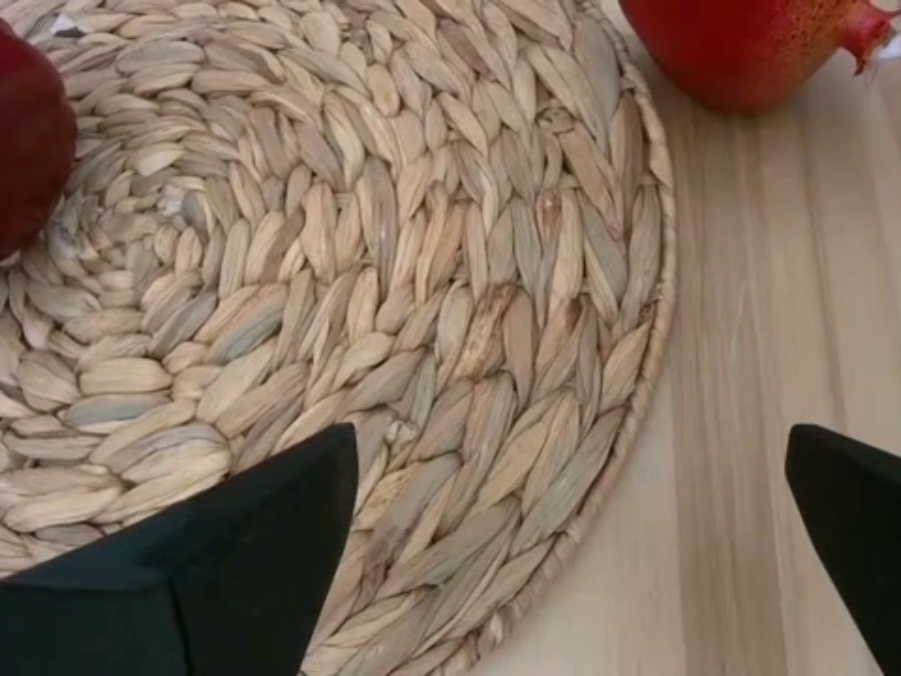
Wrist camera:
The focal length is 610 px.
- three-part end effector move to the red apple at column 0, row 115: Left: 17 centimetres / up: 6 centimetres / forward: 10 centimetres.
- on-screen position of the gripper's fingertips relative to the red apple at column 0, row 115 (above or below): Below.
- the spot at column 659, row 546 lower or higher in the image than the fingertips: Lower.
